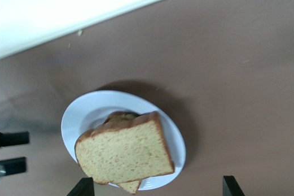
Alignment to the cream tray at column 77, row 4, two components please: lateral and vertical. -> 116 millimetres to the left / 172 millimetres up
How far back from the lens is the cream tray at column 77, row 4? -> 289 millimetres
